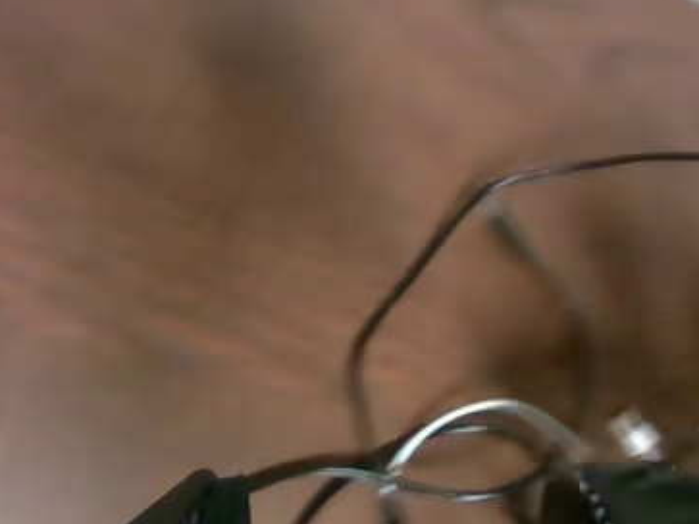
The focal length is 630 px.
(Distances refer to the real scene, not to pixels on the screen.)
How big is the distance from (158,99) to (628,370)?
11.76 inches

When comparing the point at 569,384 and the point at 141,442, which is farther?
the point at 569,384

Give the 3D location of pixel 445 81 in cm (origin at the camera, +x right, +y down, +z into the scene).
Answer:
(5.5, -10.2, 35.6)

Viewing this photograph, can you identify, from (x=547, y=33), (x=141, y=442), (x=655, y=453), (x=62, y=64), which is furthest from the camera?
(x=547, y=33)

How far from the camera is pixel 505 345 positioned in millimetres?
335

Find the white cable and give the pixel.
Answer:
(457, 419)

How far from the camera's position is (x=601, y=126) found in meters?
0.395

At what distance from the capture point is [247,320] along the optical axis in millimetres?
288

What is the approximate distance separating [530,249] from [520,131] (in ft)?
0.236

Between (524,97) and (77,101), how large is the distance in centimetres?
24.4

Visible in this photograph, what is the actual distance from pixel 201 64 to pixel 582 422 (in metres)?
0.276

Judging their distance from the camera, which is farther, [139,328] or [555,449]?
[555,449]

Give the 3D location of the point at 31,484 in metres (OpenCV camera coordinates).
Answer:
(-0.121, 0.085, 0.246)

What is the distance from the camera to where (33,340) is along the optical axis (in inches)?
10.09

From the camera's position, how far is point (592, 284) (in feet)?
1.203

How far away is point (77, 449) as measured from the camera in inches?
9.98

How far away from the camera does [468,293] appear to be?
33.3 centimetres

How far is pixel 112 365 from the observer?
264mm
